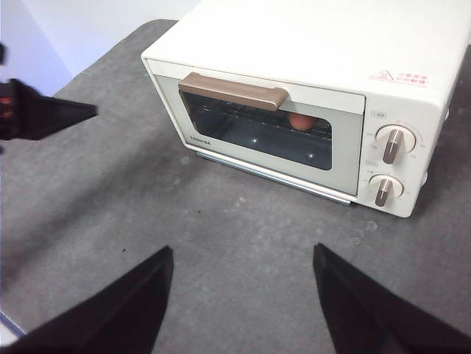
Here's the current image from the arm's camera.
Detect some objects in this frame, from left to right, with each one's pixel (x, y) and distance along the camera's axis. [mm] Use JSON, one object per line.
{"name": "brown egg", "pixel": [299, 122], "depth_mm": 399}
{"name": "white toaster oven", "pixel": [345, 101], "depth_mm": 324}

